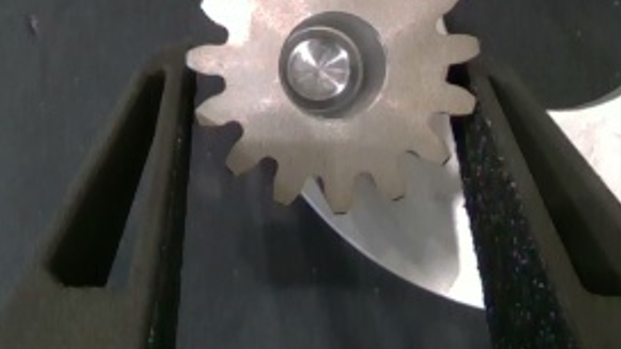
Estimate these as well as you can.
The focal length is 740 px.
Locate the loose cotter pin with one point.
not in the image
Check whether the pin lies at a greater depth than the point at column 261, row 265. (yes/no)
no
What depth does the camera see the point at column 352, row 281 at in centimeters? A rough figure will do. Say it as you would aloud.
seventeen centimetres
